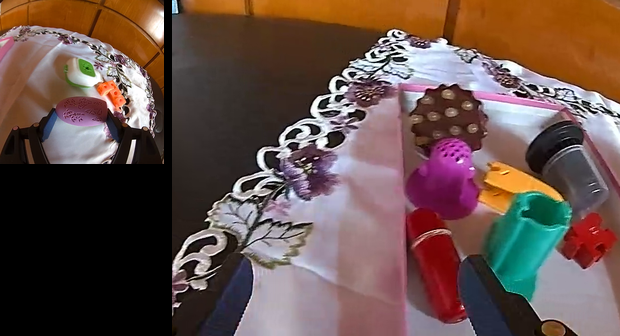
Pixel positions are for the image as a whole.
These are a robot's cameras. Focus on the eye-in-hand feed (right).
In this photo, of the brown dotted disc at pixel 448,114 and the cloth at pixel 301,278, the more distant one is the brown dotted disc.
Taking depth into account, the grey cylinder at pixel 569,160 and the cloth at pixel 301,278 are 0.211 m apart.
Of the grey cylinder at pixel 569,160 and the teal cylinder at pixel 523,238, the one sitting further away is the grey cylinder.
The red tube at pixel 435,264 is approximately 0.024 m in width.
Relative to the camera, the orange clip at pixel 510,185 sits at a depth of 0.232 m.
